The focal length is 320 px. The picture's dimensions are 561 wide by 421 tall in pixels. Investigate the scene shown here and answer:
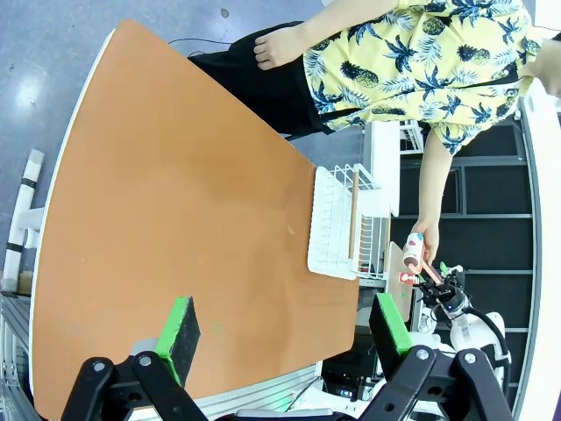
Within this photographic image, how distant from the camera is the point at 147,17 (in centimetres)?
122.9

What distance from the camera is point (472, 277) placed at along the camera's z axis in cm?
319.9

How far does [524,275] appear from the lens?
2.84 m

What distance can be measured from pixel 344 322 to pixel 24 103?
56.57 inches

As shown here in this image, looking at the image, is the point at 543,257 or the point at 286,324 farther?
the point at 543,257

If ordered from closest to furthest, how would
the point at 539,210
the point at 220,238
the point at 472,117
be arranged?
1. the point at 220,238
2. the point at 472,117
3. the point at 539,210

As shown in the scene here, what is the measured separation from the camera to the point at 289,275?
2.611 feet

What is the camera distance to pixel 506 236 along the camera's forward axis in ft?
10.06

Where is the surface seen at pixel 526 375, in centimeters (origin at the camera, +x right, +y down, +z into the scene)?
(273.0, 178.0, 241.9)

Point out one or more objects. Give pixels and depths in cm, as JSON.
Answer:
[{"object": "table", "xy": [175, 218], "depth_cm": 48.8}, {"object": "rack", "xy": [332, 224], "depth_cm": 103.2}]

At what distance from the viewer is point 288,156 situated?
80.0 centimetres

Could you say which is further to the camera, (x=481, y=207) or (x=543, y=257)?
(x=481, y=207)

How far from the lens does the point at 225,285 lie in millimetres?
588

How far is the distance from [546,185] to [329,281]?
3.41 metres

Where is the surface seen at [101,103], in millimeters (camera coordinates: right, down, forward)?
(-245, -152, 369)

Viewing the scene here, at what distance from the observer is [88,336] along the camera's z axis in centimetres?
34.5

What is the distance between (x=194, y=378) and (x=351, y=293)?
0.82 meters

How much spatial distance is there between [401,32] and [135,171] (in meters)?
0.61
